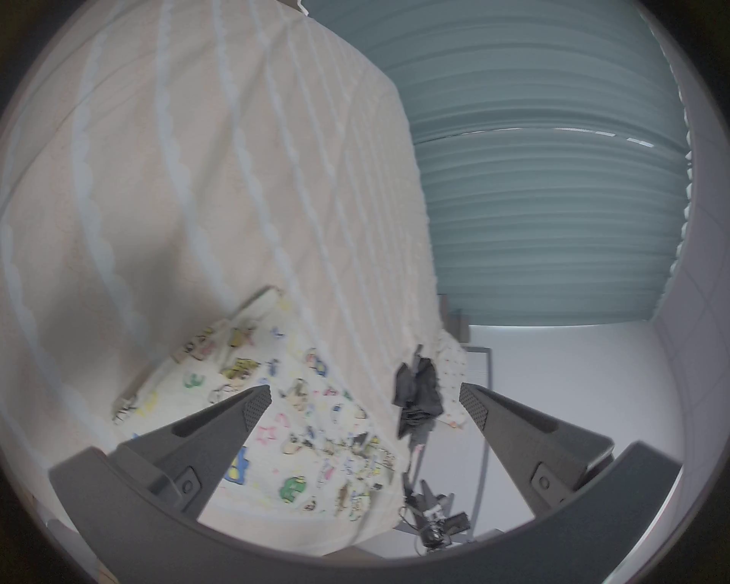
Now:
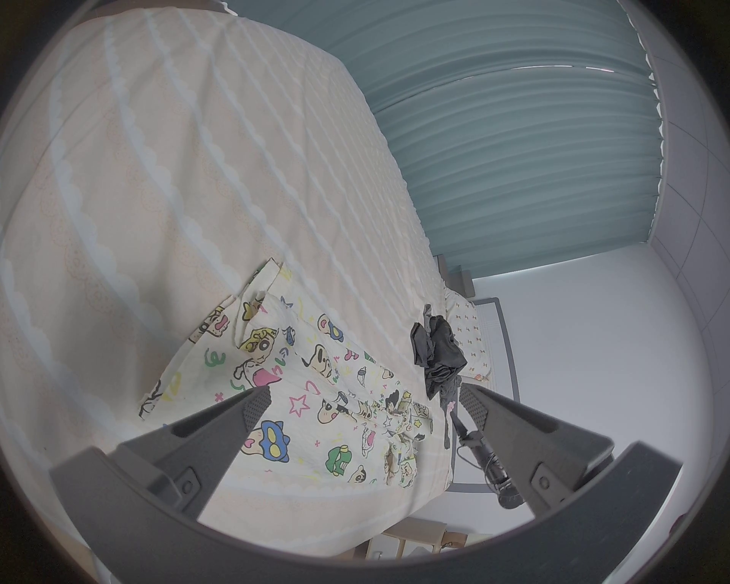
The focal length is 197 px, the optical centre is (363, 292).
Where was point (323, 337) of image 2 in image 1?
[307, 371]
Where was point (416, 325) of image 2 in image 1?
[403, 365]
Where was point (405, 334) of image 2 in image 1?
[390, 373]
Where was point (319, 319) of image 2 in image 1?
[307, 353]
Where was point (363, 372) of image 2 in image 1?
[338, 408]
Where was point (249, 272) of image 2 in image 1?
[248, 296]
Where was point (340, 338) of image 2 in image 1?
[324, 373]
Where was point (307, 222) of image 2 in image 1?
[320, 250]
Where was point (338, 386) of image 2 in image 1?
[309, 420]
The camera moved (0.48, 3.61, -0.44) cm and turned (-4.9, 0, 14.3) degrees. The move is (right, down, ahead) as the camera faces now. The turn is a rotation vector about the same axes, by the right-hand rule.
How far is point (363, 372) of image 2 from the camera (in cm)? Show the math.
Match in image 1: (338, 408)
Lens distortion: too large to triangulate
Depth by eye ≈ 31.3 cm
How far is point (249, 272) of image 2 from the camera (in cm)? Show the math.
Match in image 1: (248, 296)
Lens distortion: too large to triangulate
Depth by eye ≈ 18.3 cm
